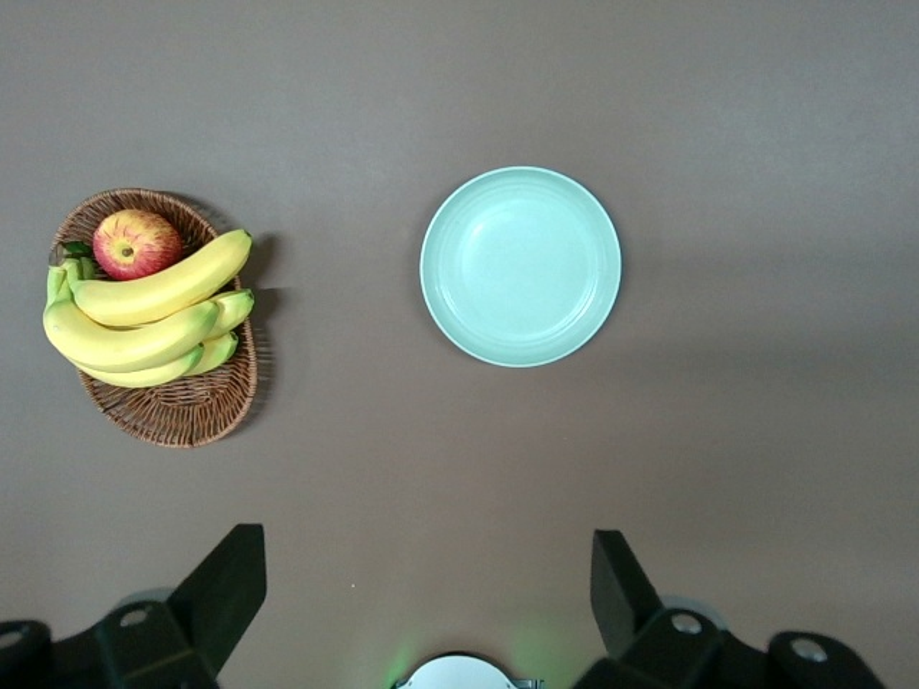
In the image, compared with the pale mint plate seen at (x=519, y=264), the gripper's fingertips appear lower.
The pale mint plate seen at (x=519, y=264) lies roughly 17.3 in from the fingertips.
